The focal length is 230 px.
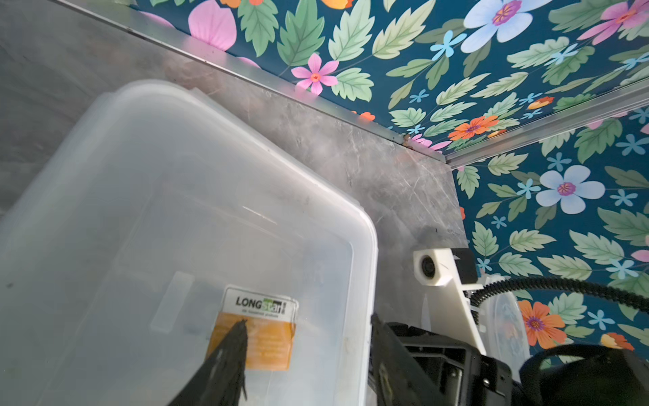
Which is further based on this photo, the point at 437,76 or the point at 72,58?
the point at 437,76

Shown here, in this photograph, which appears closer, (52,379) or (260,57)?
(52,379)

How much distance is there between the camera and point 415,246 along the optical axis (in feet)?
1.191

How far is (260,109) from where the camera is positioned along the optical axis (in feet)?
0.768

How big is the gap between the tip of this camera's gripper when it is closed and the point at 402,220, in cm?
29.5

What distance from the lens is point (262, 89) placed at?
242 millimetres

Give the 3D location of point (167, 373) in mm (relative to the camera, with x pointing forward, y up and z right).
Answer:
(137, -95, -88)

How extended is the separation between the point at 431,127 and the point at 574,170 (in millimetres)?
290

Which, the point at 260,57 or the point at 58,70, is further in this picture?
the point at 260,57

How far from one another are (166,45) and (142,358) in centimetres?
21.9

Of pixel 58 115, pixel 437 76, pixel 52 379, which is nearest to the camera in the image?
pixel 52 379

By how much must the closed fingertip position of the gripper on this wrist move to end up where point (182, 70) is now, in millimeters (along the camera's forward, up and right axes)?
(99, 159, -113)

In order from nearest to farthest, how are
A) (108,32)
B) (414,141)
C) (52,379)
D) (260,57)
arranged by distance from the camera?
(52,379), (108,32), (260,57), (414,141)

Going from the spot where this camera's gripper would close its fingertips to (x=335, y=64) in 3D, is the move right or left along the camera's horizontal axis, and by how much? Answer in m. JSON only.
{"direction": "right", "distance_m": 0.026}

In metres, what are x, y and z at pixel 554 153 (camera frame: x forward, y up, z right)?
(0.464, 0.098, 0.495)

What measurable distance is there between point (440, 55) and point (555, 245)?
1.464 ft

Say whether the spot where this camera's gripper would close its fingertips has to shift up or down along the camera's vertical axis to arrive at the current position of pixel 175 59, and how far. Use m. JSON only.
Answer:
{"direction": "up", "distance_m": 0.166}

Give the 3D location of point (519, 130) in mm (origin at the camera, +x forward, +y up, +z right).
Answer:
(480, 149, 438)

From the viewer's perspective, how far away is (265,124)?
0.234 metres

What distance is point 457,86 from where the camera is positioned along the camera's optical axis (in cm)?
34.7

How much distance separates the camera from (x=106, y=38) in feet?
0.541

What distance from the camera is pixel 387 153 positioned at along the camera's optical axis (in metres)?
0.372

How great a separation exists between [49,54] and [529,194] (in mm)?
725

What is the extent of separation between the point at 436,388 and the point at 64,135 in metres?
0.219

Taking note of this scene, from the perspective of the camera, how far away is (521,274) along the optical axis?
19.45 inches

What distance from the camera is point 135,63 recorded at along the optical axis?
173 mm

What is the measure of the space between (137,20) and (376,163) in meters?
0.298
